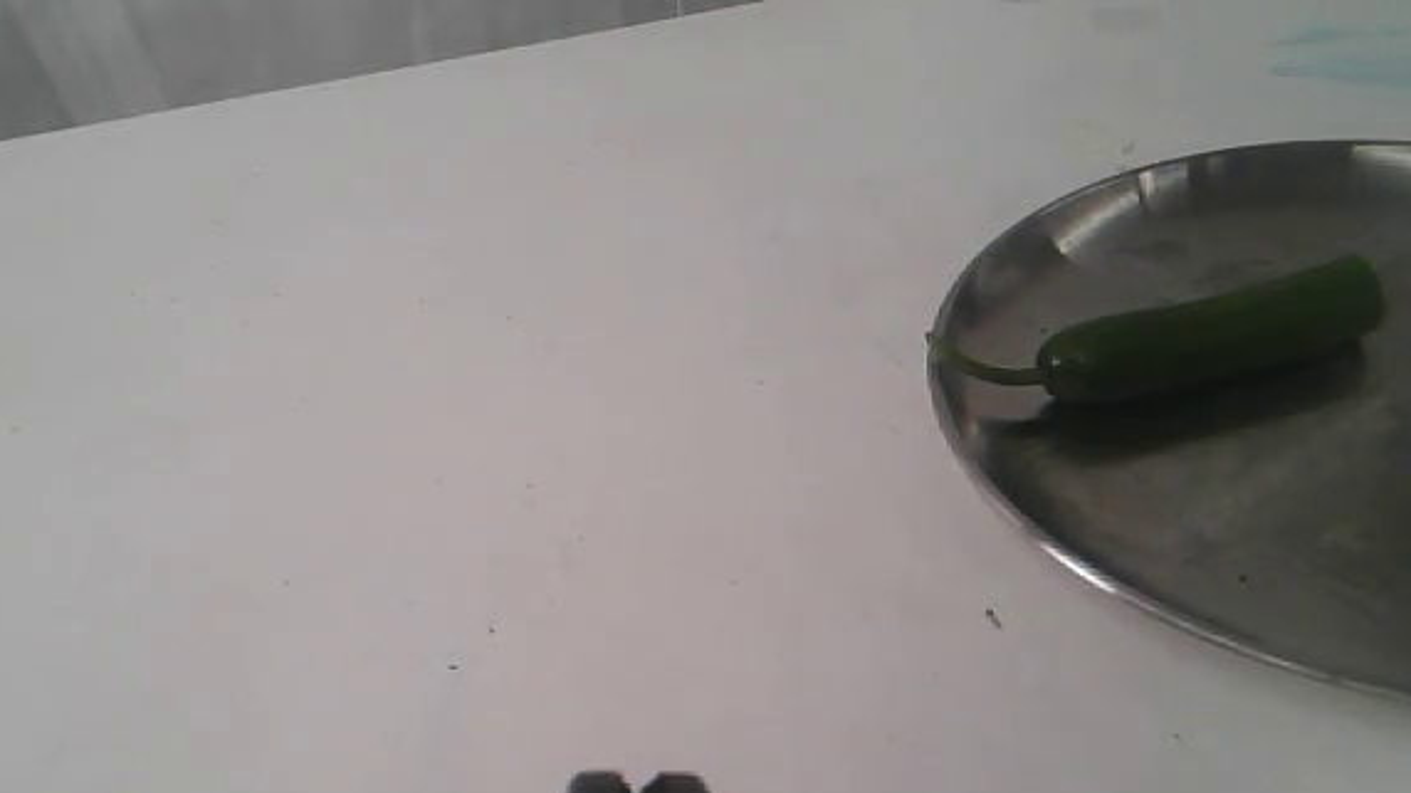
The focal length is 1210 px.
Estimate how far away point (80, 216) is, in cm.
59.3
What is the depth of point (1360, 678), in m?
0.261
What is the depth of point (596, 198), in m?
0.519
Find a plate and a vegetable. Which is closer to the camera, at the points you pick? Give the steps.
Plate: pixel (1244, 532), depth ≈ 30.8 cm
Vegetable: pixel (1219, 332), depth ≈ 34.4 cm
Depths: 30.8 < 34.4
Closer: plate
